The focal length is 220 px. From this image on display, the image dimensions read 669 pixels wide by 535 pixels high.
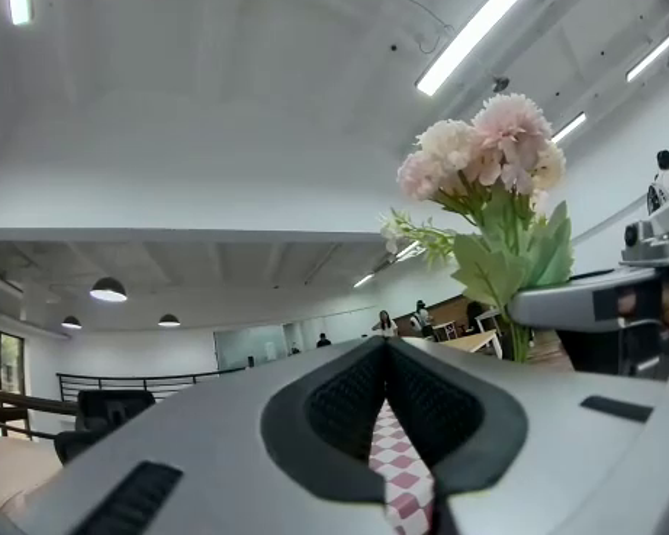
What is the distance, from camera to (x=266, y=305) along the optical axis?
7.68 meters

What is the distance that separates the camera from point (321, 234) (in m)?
2.32

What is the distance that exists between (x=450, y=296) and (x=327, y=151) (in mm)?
5617

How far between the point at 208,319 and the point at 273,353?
2.60 metres

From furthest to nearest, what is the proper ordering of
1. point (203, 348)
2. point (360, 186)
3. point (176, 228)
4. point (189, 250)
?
point (203, 348) > point (189, 250) > point (360, 186) > point (176, 228)

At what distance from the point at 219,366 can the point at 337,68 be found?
8.71 metres

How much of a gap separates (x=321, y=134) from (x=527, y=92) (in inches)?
139.45

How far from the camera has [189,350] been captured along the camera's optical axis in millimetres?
6617

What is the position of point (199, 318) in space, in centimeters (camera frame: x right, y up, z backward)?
(-423.5, -165.4, -667.5)

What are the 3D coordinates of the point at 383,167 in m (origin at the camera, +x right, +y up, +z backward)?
(0.743, 1.576, -3.152)

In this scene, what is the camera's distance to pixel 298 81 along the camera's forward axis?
2233 millimetres

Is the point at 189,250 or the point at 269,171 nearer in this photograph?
the point at 269,171

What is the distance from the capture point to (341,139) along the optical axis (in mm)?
2995

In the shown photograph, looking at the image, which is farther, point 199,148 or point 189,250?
point 189,250

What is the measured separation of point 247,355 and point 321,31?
28.929 ft

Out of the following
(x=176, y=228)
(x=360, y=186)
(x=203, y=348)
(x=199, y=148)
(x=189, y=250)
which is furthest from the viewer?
(x=203, y=348)

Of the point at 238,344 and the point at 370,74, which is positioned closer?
the point at 370,74

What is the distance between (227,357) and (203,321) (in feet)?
5.33

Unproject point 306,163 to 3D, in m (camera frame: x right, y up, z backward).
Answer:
(-0.384, 1.297, -2.594)

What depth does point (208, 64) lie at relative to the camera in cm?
184.3

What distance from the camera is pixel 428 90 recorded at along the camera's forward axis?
4.912ft

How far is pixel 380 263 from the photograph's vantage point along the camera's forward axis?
7.28 m

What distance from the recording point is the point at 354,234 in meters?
2.47
